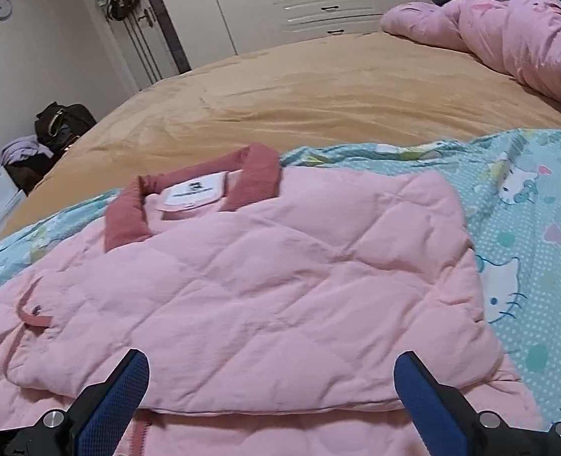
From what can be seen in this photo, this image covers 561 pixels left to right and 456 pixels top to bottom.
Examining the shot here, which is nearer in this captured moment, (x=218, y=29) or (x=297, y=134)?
(x=297, y=134)

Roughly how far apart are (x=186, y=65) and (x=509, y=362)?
111.91 inches

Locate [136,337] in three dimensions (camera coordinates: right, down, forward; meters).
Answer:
(-0.102, 0.074, 0.189)

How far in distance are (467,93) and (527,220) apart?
16.15 inches

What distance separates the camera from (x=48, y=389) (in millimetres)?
189

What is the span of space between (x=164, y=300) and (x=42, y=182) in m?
0.952

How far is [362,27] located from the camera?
78.06 inches

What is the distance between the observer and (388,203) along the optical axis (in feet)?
0.764

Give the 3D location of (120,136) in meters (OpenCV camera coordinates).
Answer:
(-0.473, -0.290, 0.811)

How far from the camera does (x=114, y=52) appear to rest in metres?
2.534

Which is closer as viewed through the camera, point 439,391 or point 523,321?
point 439,391

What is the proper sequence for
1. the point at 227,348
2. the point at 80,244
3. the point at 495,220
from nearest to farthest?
the point at 227,348 → the point at 495,220 → the point at 80,244

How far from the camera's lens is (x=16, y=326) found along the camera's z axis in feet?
0.886

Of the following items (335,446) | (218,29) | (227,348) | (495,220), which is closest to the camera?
(335,446)

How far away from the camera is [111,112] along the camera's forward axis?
1.238 metres

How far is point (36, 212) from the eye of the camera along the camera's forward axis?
598mm

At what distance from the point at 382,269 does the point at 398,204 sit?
0.062 meters

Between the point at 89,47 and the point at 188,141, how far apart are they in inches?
115.31

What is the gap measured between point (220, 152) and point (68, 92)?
2.554m

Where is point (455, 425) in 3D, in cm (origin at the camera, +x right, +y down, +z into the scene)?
(4.7, 5.0, 5.9)

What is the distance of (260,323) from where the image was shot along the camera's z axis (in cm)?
17.7

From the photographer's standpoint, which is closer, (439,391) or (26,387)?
(439,391)

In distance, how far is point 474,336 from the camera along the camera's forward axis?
0.149 metres
